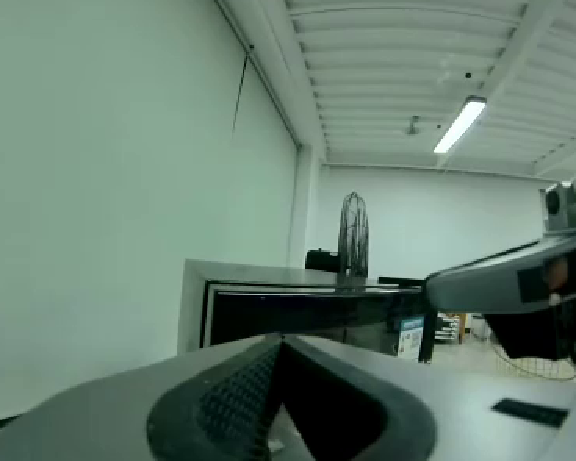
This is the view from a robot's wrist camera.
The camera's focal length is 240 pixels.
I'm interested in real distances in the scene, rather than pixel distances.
Euclidean distance the point at (187, 158) to the point at (354, 47) ... 1.80 metres
the point at (187, 158) depth from viewpoint ... 1.08 metres
the point at (202, 171) to the point at (349, 175) straight line ... 3.25 metres
depth at the point at (216, 71) ... 1.20 metres
camera-nearest of the point at (202, 171) and the point at (349, 17) ... the point at (202, 171)
